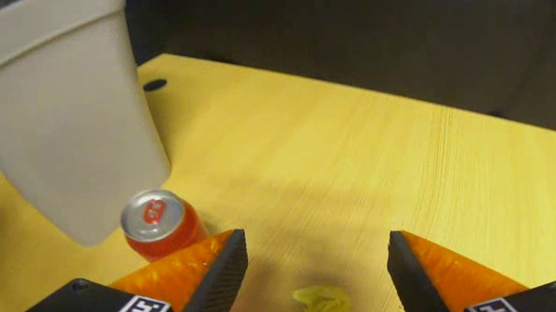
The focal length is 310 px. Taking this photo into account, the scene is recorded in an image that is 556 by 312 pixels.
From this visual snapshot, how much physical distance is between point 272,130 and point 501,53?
0.354m

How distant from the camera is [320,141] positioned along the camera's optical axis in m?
0.399

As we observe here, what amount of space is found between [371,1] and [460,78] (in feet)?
0.615

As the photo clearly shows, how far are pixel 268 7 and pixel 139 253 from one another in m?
0.434

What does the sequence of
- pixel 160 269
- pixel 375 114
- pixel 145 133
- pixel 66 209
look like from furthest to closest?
pixel 375 114 → pixel 145 133 → pixel 66 209 → pixel 160 269

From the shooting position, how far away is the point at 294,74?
0.535 metres

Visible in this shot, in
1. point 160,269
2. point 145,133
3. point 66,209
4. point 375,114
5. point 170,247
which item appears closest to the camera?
point 160,269

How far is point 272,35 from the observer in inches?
18.88

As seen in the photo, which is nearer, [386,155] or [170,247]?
[170,247]

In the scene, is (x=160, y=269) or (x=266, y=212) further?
(x=266, y=212)

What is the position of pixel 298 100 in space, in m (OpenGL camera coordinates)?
(0.032, 0.103, -0.480)

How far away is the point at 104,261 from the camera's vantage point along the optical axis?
279 mm

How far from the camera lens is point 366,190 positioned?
0.329 m

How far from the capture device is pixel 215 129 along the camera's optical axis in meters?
0.440

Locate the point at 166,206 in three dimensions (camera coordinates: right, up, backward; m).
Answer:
(-0.078, -0.042, -0.198)

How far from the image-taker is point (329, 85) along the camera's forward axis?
1.662ft

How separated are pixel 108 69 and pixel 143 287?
0.764 ft

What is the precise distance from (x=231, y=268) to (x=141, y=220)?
0.095 m

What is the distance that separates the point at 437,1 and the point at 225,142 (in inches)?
14.29

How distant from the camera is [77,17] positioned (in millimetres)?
185

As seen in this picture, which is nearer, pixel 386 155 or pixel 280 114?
pixel 386 155

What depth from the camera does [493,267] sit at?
22.5cm

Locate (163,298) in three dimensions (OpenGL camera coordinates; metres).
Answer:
(-0.042, -0.059, -0.090)
